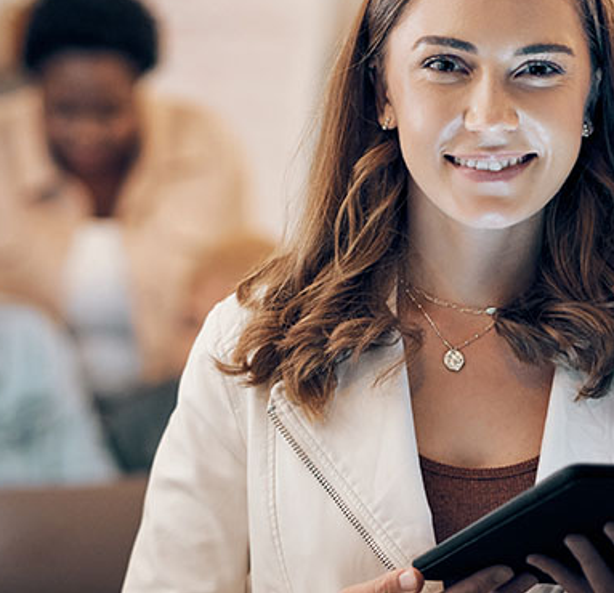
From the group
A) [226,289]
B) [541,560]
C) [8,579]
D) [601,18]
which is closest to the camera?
[541,560]

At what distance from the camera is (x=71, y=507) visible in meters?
2.47

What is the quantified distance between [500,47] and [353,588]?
485mm

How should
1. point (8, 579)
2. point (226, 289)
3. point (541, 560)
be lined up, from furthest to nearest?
point (226, 289) → point (8, 579) → point (541, 560)

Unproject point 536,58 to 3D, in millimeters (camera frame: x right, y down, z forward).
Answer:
(202, -210, 1261)

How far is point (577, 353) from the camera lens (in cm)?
132

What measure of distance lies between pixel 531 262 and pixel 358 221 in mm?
176

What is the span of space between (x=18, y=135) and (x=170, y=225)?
0.57 meters

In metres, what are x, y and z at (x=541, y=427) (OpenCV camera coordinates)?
(0.22, 0.12, 1.33)

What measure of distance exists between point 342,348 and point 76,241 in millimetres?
3370

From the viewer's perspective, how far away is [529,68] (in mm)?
1272

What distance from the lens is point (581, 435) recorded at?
4.20ft

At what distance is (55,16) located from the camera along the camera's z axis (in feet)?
15.1

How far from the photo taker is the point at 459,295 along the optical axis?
1404 millimetres

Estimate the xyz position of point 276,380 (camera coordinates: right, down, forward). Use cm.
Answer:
(-3, 8, 133)

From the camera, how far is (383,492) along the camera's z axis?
1.26m

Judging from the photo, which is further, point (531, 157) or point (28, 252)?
point (28, 252)

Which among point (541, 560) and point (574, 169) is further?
point (574, 169)

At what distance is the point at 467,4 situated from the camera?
126 centimetres

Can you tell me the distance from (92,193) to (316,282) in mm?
3359

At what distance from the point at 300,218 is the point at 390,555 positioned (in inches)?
14.8

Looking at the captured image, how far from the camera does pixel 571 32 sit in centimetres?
129

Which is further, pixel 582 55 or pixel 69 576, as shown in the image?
pixel 69 576
